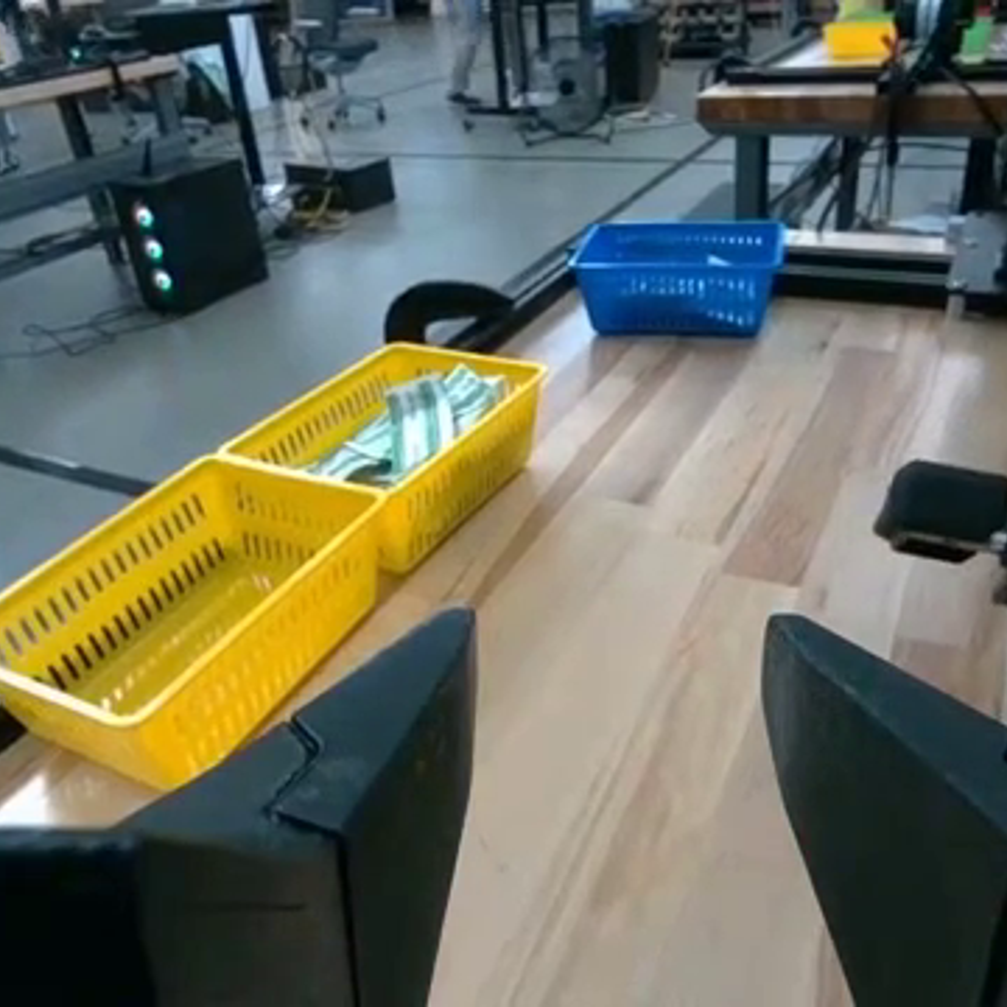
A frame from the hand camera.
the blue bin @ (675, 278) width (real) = 142 millimeters
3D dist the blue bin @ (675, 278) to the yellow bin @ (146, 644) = 436 millimeters
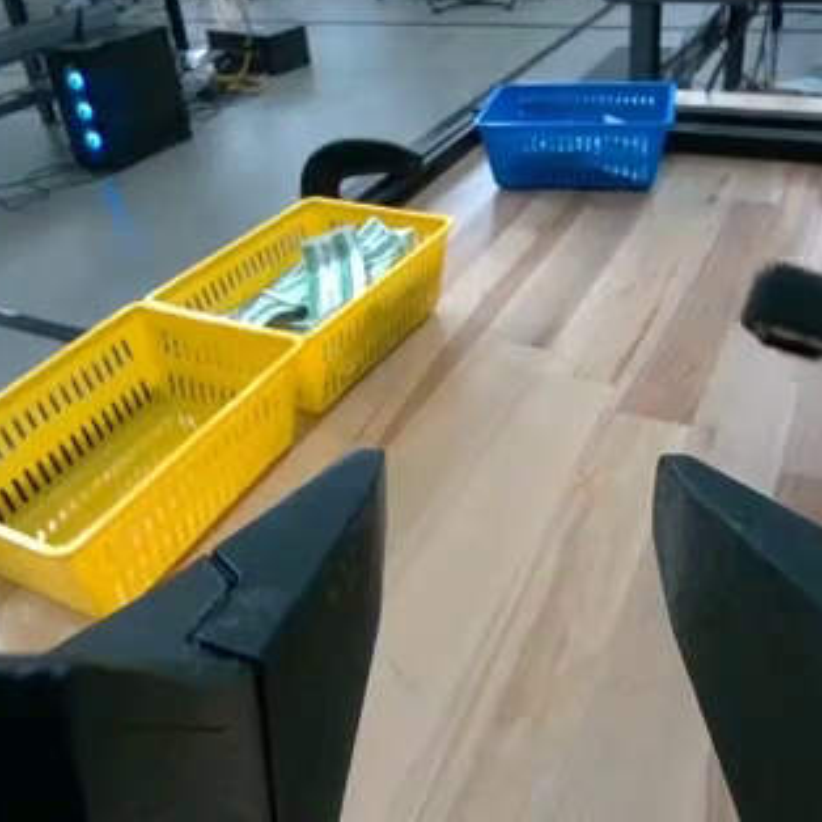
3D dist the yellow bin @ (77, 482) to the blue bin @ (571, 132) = 438 millimeters
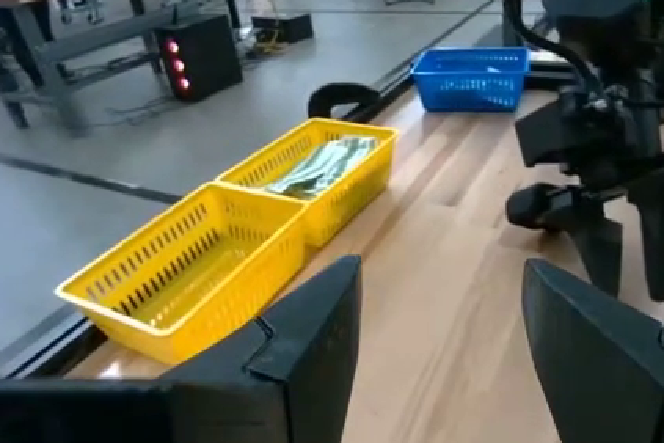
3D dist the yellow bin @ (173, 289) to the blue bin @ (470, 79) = 439 millimeters
